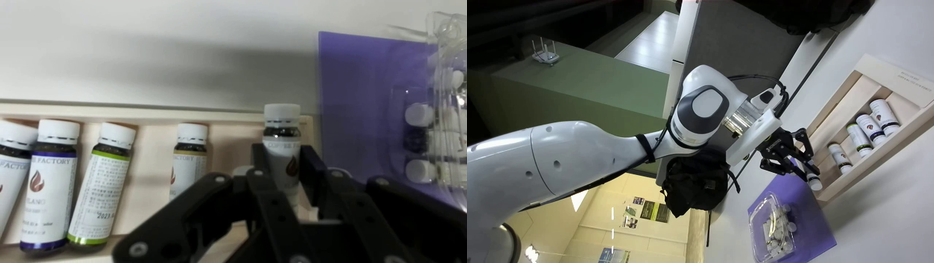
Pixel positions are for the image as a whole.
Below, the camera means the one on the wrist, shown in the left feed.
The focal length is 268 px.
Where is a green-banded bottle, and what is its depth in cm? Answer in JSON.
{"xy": [100, 193], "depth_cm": 16.8}
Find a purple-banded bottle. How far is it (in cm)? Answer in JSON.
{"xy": [51, 189], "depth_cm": 16.2}
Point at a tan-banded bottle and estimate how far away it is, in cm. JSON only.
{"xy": [188, 169], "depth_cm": 18.4}
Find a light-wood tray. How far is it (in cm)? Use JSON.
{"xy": [145, 112], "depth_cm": 19.2}
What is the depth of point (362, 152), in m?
0.251
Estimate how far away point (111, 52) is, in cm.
19.5
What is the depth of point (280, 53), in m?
0.233
